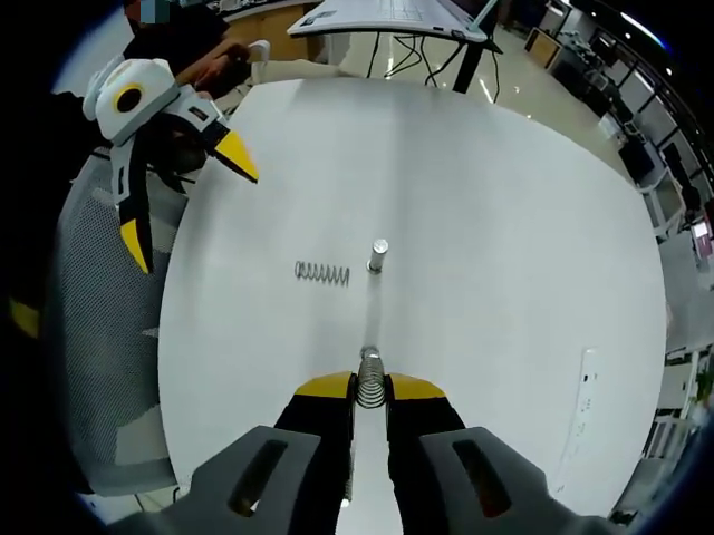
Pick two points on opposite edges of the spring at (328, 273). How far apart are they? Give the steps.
Real span ~ 5.4 cm
Opposite edges: (295, 269), (348, 276)
Span in the image = sqrt((348 - 295)**2 + (276 - 269)**2) = 53 px
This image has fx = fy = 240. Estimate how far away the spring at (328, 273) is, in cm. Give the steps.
Distance from the camera = focal length * real span / span in the image = 240 * 5.4 / 53 = 24.5 cm
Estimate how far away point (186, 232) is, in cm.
23.7
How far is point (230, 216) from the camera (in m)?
0.242
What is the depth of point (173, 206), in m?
0.234
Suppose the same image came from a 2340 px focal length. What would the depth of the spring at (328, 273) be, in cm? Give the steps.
Distance from the camera = focal length * real span / span in the image = 2340 * 5.4 / 53 = 238.4 cm
